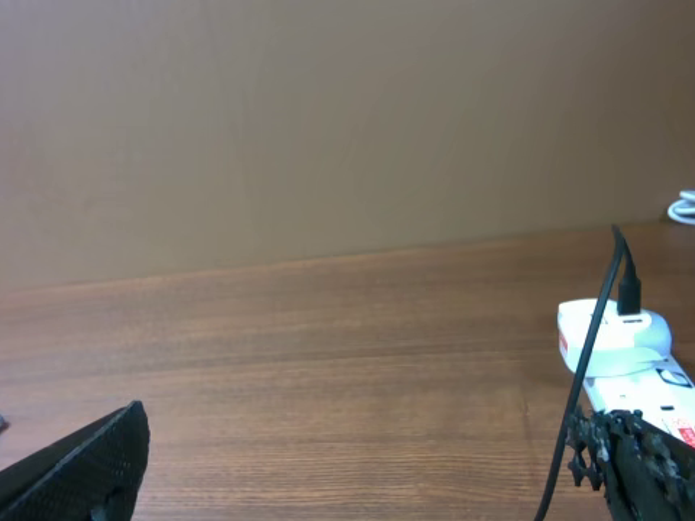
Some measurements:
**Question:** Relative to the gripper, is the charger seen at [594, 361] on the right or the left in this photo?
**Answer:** Right.

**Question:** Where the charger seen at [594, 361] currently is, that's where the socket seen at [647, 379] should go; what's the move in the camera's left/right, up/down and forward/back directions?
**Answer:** Left: 31 mm, up: 10 mm, forward: 11 mm.

